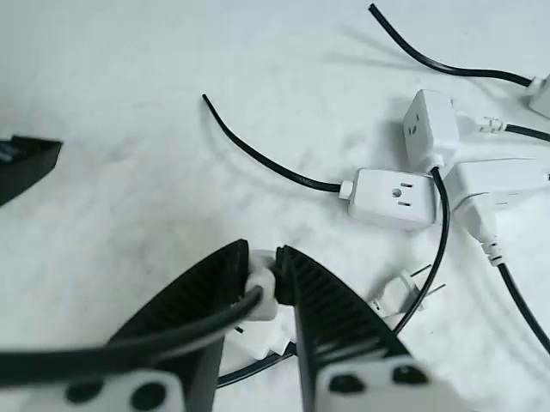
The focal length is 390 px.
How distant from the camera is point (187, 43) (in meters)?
0.322

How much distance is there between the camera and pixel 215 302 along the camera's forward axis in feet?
0.340

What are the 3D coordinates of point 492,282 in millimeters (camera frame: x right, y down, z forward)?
(125, 46, 221)

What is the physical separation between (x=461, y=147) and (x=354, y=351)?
0.210m

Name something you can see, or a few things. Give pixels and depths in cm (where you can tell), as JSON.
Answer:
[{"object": "white table", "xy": [129, 68], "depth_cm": 31.9}, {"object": "cube adapter", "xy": [429, 129], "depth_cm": 22.8}, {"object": "white cord-end socket", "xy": [394, 197]}]

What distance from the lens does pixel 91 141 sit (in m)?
0.287

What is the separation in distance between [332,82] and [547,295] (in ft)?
0.632

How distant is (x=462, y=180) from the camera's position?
0.220m

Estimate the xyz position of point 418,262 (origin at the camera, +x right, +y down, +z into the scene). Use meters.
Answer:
(0.087, 0.036, 0.229)

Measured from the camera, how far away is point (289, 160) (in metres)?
0.265

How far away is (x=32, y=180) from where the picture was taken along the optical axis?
16.2 centimetres

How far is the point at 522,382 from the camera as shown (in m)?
0.199

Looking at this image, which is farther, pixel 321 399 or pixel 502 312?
pixel 502 312

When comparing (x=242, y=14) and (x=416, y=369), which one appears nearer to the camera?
(x=416, y=369)

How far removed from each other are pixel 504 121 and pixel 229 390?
0.805 ft

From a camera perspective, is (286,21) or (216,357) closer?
(216,357)

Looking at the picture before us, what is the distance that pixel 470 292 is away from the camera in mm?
220

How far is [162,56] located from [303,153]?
0.150 m
